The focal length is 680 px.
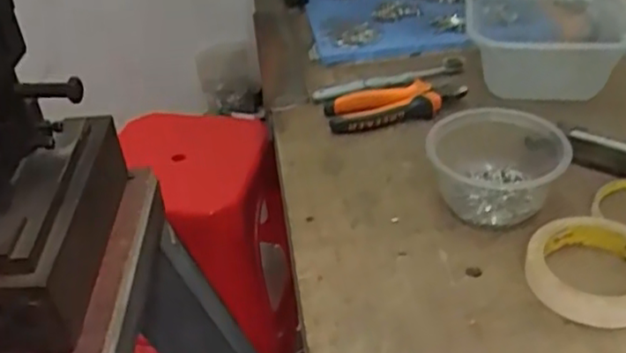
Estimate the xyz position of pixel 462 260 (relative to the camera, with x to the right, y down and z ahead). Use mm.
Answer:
(120, 68, 545)

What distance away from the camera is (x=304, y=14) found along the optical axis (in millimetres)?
913

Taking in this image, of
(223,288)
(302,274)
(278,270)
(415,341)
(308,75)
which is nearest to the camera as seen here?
(415,341)

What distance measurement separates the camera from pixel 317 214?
1.962ft

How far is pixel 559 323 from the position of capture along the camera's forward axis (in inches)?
19.18

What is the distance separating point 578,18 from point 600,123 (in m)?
0.157

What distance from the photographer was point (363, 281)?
53.0 centimetres

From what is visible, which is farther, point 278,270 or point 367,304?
point 278,270

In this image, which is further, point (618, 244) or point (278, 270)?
point (278, 270)

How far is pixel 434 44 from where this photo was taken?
822 mm

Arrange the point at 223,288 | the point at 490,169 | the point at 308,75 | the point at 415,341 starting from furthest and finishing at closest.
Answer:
1. the point at 223,288
2. the point at 308,75
3. the point at 490,169
4. the point at 415,341

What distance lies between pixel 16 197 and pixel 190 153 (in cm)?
57.7

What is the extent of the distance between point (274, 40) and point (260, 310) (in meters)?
0.526

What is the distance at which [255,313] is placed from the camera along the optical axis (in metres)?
1.188

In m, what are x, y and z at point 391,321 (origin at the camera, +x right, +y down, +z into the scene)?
(0.058, 0.106, 0.499)

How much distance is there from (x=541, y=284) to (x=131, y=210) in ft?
1.282

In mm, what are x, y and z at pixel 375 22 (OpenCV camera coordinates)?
(81, -200, 883)

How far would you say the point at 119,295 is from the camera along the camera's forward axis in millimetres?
596

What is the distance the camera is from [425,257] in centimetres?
55.2

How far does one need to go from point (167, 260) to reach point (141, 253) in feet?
0.344

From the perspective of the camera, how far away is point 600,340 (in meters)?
0.472

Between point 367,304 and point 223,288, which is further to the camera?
point 223,288

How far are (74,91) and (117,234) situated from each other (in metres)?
0.180
